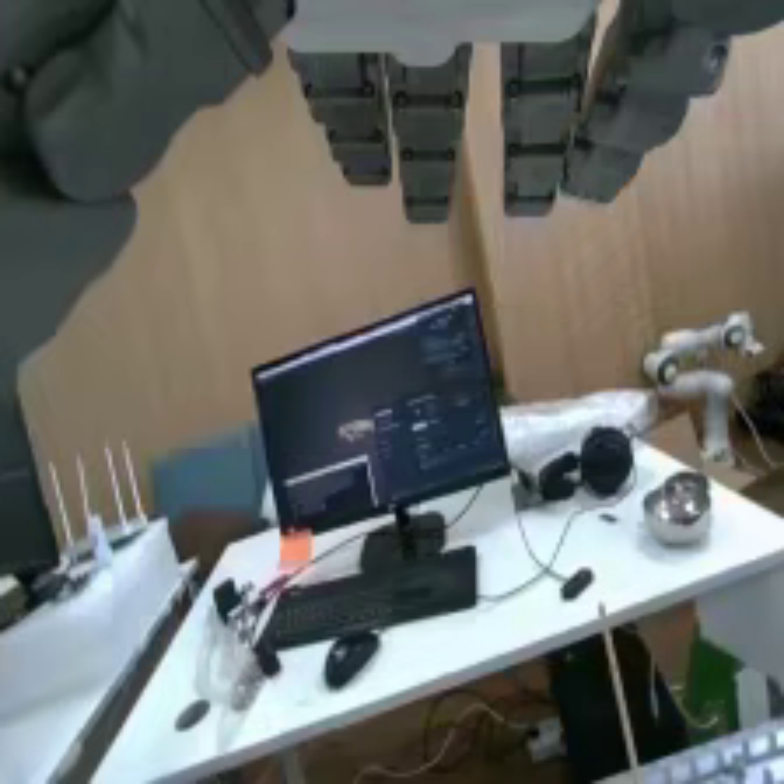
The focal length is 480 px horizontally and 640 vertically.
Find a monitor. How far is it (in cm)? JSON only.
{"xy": [400, 411], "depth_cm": 110.5}
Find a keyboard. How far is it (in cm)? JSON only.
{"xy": [442, 582], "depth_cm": 93.8}
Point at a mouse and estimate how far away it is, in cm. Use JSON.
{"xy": [348, 656], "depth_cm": 81.6}
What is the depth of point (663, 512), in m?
0.852
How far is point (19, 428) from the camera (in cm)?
97.1
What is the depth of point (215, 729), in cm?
80.0
